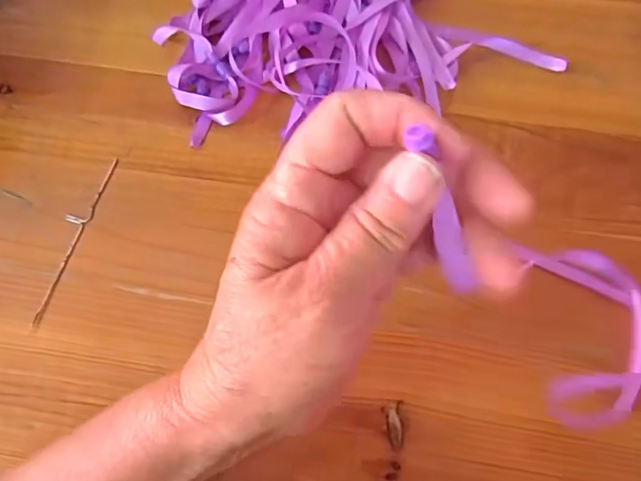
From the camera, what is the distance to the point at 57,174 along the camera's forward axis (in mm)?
345

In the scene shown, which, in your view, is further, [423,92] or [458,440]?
[423,92]

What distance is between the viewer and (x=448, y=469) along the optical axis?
11.14 inches

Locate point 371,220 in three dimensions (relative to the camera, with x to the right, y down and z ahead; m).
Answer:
(0.016, -0.006, 0.155)

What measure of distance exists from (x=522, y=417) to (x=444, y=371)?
0.171ft

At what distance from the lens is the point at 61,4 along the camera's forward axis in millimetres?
403

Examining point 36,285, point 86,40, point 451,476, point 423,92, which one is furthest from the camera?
point 86,40

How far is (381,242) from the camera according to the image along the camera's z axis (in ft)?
0.503

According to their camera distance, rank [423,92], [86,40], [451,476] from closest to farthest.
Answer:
[451,476], [423,92], [86,40]

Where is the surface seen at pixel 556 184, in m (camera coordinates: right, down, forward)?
(0.161, -0.039, 0.338)

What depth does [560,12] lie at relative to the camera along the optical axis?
0.387m

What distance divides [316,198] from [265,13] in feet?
0.861

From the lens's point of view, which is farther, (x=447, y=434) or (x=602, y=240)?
(x=602, y=240)

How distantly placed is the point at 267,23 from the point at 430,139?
0.853 ft

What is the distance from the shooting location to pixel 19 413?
28.9 centimetres

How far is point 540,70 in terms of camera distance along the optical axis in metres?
0.367

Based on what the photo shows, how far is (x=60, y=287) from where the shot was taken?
1.031 ft

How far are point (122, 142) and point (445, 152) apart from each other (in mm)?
268

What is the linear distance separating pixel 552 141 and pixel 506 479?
0.736ft

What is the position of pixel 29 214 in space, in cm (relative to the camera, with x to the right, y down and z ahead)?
(-19.6, -1.8, 33.4)

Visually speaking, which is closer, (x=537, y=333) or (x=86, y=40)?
(x=537, y=333)

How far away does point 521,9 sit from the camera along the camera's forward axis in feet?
1.284

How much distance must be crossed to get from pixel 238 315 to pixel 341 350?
3.3 centimetres
